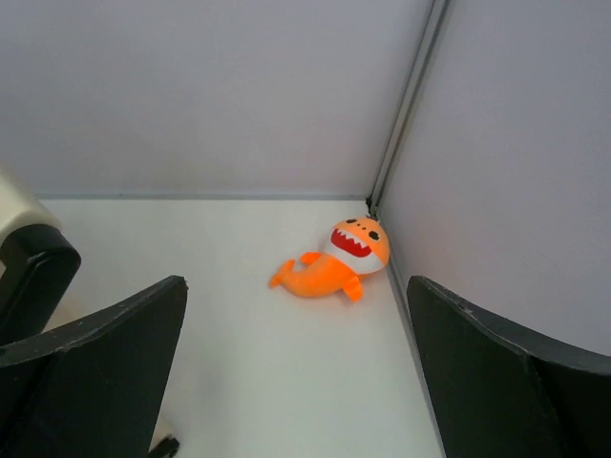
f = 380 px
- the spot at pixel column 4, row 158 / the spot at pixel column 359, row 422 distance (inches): 30.9
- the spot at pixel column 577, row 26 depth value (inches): 14.9
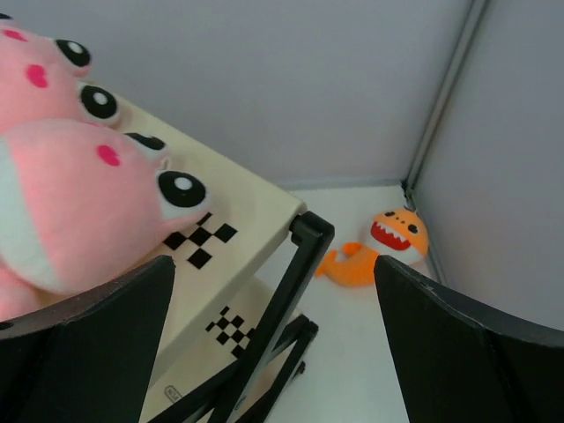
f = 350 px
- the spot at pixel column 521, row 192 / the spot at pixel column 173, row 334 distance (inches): 20.3
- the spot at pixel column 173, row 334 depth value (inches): 7.5
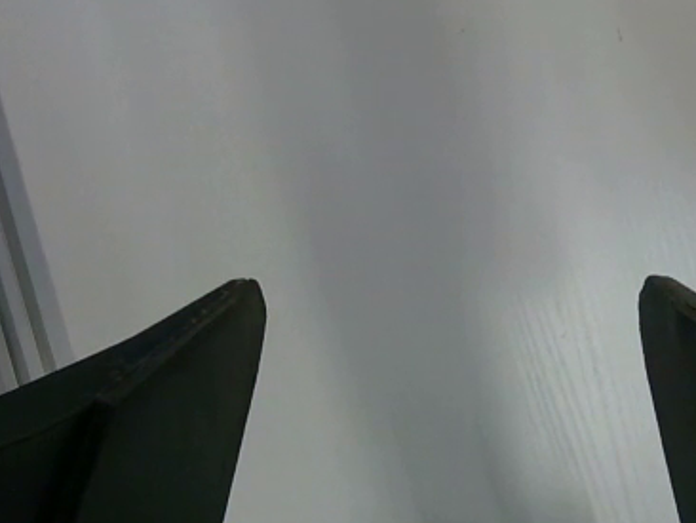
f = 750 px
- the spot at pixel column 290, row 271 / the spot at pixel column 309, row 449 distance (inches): 4.0
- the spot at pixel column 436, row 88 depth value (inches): 15.9
